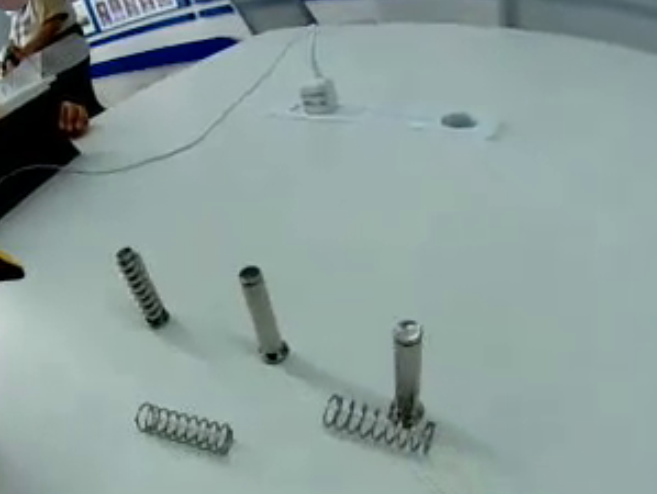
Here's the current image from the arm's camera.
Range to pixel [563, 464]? The camera is 171 mm from pixel [563, 464].
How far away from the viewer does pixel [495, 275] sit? About 276 mm from the camera.
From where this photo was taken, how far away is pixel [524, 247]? It's roughly 293 mm from the lens.
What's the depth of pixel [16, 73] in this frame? The camera is 1909 mm from pixel [16, 73].
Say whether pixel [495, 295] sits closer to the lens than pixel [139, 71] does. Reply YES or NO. YES
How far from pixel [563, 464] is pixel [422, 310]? Around 119 mm.
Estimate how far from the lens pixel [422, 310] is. Approximately 261 mm.
